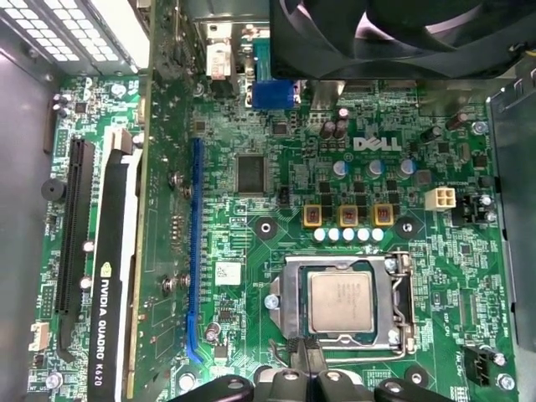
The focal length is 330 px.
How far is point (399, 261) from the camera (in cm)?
17.0
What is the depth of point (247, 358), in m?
0.166
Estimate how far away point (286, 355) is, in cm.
16.6
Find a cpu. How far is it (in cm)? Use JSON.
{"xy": [341, 302], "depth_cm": 16.4}
